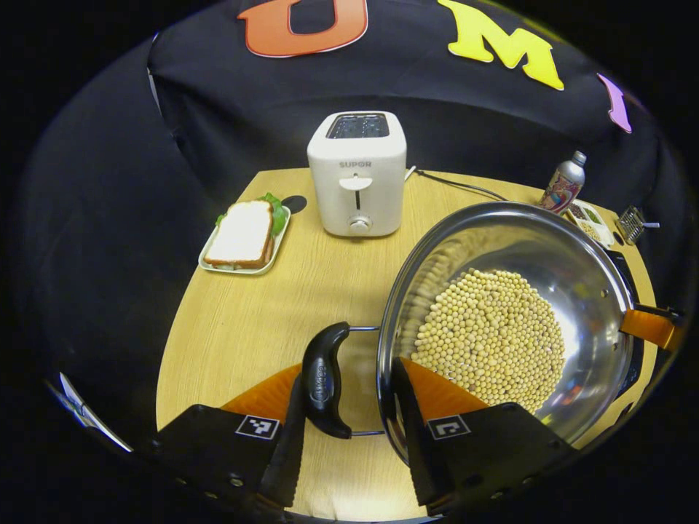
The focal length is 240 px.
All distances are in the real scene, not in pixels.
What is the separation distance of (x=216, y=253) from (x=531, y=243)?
0.380 m

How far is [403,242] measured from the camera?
1.068ft

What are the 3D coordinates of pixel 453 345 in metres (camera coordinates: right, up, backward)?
(0.084, -0.077, -0.165)

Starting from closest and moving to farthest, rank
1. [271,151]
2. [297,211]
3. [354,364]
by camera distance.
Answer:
[354,364] < [297,211] < [271,151]

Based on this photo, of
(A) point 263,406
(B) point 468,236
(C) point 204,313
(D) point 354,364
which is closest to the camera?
(A) point 263,406

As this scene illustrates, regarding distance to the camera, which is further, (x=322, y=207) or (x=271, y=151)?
(x=271, y=151)

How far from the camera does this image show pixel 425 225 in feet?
1.129

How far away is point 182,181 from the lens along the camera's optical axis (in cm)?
45.1

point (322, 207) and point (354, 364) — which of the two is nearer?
point (354, 364)

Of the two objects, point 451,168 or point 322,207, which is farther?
point 451,168

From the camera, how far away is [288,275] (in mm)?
305

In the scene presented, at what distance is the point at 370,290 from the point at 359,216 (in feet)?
0.352

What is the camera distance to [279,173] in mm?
474

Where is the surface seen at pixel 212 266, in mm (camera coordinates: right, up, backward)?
(-202, -7, -303)

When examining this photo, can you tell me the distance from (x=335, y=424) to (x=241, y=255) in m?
0.265

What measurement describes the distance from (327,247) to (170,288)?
1.636ft

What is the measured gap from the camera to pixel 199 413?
5.8 cm

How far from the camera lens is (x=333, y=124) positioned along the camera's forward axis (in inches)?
11.35

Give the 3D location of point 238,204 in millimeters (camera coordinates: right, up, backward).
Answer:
(-185, 107, -345)

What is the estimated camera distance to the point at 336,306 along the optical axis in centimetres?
27.4

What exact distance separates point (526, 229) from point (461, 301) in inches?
3.67

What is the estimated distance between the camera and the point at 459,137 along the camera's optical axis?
42.3 centimetres

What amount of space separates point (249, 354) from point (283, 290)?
0.105 metres
